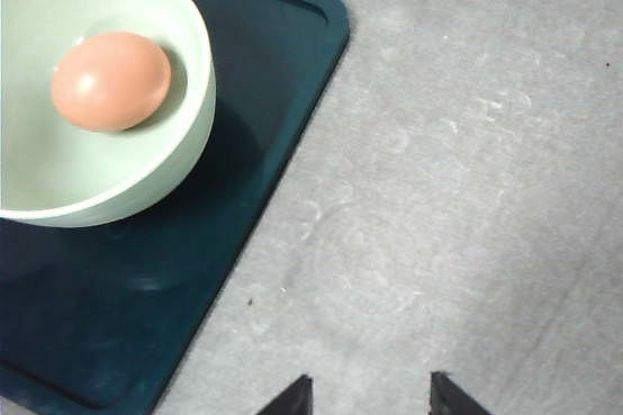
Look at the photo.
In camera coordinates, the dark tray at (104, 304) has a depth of 10 in.
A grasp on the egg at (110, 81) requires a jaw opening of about 2 in.
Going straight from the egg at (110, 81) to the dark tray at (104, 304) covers 4 in.
